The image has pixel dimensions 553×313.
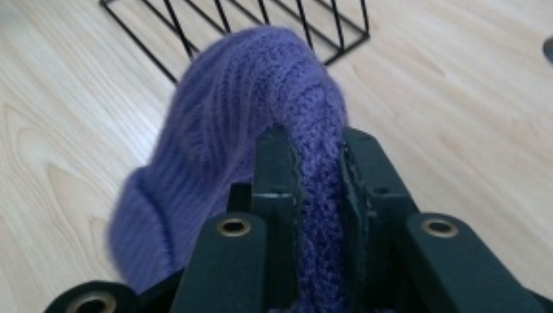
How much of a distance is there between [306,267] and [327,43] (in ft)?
0.968

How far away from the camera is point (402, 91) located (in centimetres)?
33.1

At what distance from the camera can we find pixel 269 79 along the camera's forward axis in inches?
4.98

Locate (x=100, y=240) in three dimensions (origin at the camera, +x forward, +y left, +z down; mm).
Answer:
(268, 111, 53)

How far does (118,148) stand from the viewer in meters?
0.302

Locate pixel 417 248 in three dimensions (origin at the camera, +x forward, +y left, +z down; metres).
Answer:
(0.066, -0.022, 0.014)

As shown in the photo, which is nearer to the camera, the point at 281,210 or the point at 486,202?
the point at 281,210

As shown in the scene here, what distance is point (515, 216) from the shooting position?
0.917 ft

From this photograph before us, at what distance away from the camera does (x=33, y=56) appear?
1.134ft

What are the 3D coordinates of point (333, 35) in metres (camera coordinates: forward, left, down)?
(0.359, -0.049, -0.106)

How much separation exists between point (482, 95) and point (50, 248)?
33.1 cm

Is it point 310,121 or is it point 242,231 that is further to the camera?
point 310,121

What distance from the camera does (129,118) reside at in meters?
0.315

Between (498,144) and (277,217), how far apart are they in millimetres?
283

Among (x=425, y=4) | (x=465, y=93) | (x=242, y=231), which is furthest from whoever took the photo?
(x=425, y=4)

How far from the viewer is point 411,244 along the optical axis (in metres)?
0.067

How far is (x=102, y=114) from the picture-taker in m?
0.317

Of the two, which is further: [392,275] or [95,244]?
[95,244]

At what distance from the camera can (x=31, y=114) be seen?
1.037 feet

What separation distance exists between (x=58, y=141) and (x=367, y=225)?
28.9 cm

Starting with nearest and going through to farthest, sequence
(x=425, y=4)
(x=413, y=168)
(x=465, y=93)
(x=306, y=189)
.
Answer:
(x=306, y=189) → (x=413, y=168) → (x=465, y=93) → (x=425, y=4)

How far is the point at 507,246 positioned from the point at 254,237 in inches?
10.12

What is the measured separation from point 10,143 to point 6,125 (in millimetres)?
17
